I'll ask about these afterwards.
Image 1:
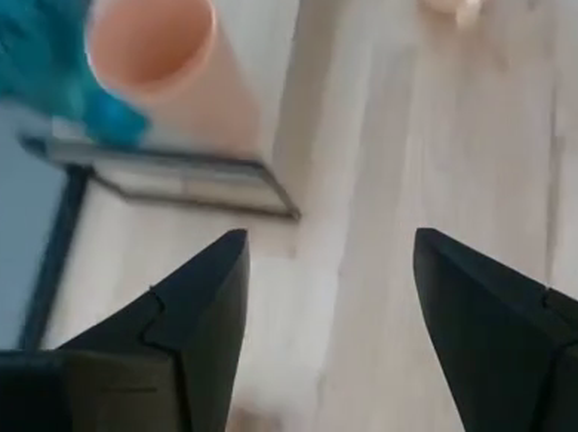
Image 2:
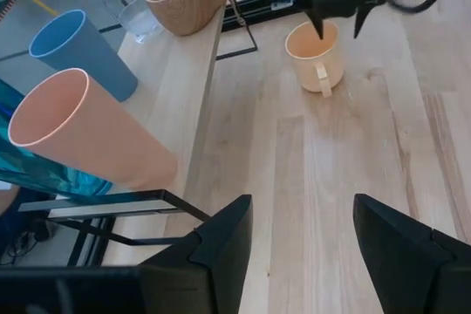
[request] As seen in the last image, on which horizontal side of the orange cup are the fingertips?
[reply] right
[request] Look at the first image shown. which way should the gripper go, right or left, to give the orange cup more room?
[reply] right
